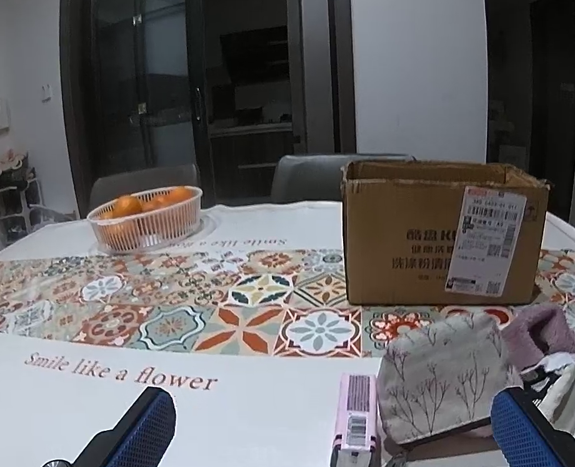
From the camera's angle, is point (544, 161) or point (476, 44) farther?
point (544, 161)

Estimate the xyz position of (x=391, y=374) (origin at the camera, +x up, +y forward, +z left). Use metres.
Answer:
(-0.093, 0.236, -0.068)

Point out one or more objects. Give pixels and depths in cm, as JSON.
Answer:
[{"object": "tile-pattern runner", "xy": [187, 314], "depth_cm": 46.7}]

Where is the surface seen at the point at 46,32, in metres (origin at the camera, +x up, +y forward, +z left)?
(1.203, 1.684, 1.419)

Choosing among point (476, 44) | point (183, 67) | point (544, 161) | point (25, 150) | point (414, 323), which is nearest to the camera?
point (414, 323)

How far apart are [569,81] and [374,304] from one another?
10.137 feet

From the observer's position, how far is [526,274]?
0.386m

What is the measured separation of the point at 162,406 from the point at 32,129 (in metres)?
2.466

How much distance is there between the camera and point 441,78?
1.465 m

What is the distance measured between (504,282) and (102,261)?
681mm

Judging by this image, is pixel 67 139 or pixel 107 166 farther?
pixel 107 166

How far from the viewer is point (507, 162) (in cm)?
331.4

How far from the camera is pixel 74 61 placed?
177.3cm

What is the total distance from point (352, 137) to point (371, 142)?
0.088m

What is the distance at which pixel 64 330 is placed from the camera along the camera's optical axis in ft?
1.489

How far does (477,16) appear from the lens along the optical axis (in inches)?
52.46

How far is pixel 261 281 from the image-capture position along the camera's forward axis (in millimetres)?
536

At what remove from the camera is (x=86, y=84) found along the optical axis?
1878mm
